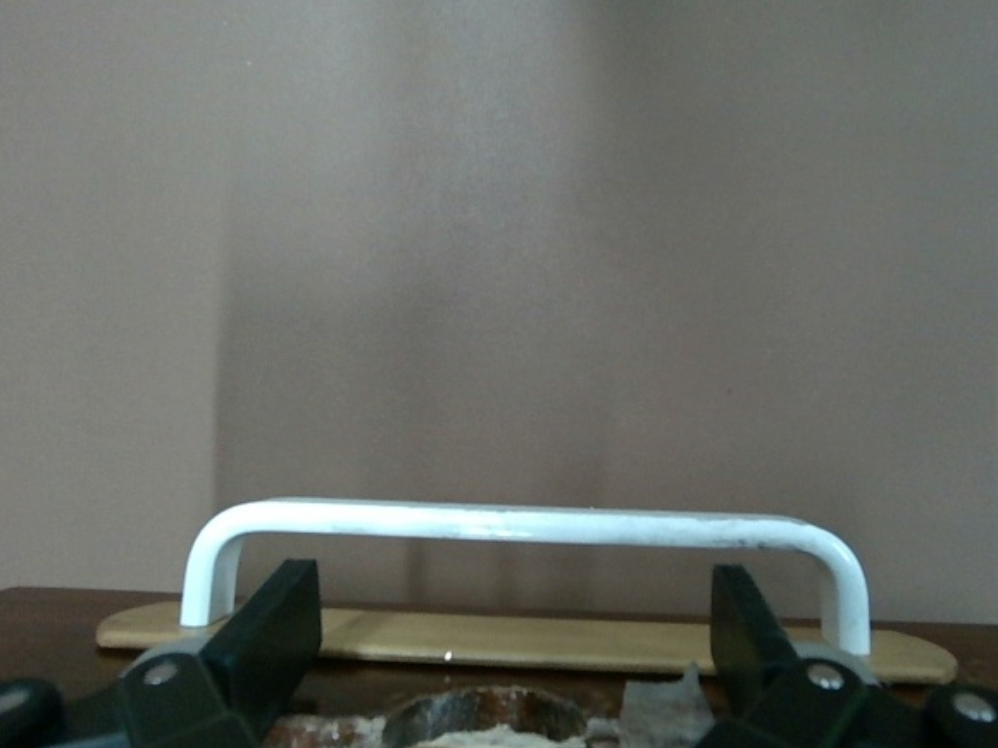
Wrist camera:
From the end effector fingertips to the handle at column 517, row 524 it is 0.7 in.
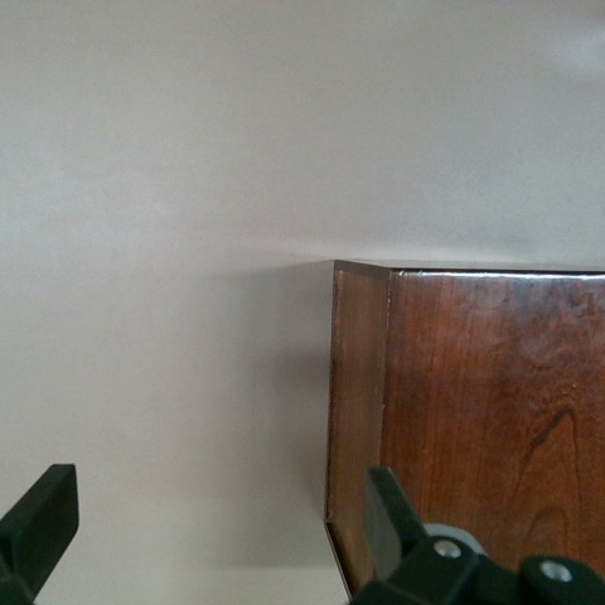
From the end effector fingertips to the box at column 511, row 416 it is 13.1 in.
